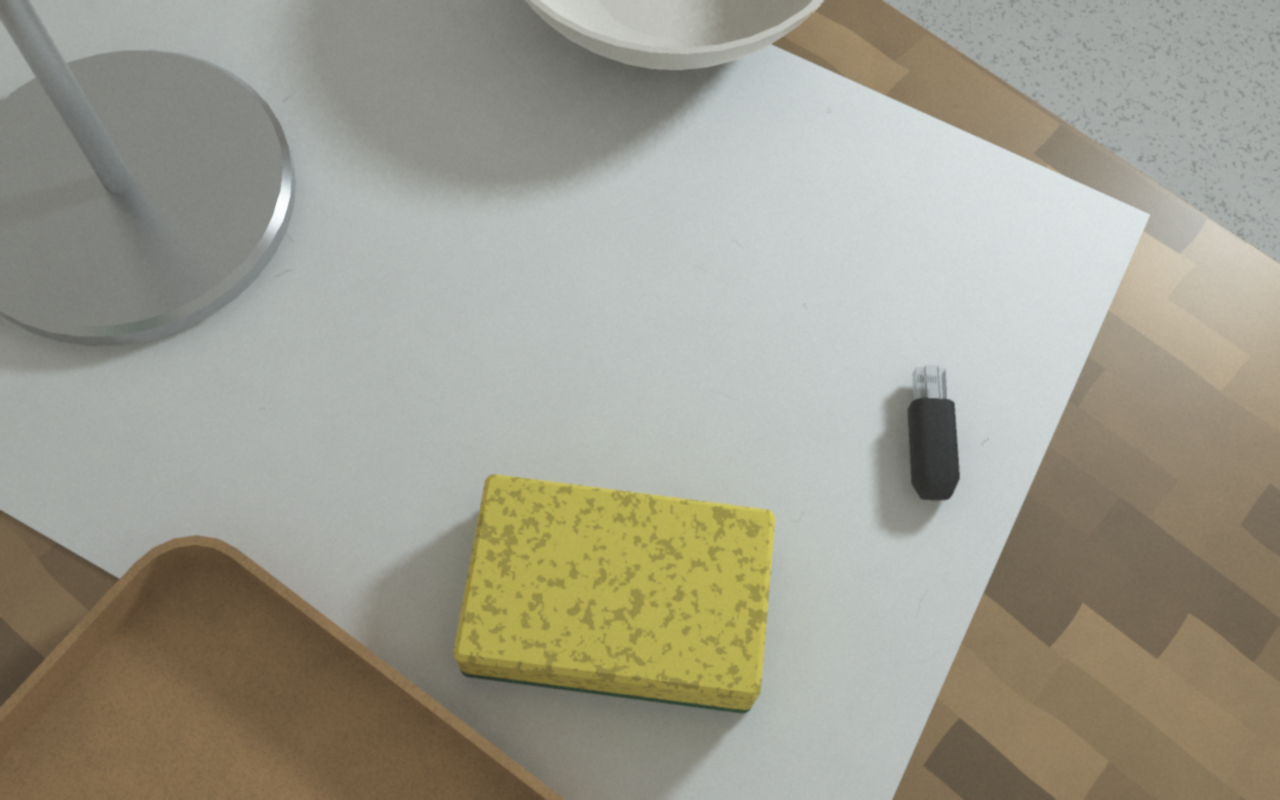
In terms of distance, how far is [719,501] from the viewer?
48.8 centimetres

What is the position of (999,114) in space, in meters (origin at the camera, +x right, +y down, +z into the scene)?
(0.159, -0.126, 0.567)

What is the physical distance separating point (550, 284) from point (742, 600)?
0.520 feet

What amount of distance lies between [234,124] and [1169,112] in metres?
1.24

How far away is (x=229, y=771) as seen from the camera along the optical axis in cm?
43.9

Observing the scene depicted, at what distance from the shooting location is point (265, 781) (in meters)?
0.44

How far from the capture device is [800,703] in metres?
0.46

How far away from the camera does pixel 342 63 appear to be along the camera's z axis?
56.4 cm

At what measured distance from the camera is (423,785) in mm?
439

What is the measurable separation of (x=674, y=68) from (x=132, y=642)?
1.002 ft

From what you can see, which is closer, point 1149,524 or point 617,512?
point 617,512

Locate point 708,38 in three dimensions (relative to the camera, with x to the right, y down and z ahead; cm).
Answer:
(3.0, -16.1, 57.1)

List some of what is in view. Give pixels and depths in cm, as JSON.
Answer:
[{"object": "sponge", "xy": [617, 594], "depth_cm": 44.2}]

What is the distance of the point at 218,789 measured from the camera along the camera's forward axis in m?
0.44

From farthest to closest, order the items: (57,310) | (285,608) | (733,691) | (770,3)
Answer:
1. (770,3)
2. (57,310)
3. (285,608)
4. (733,691)

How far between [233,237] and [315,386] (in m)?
0.07

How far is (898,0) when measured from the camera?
1.53 metres
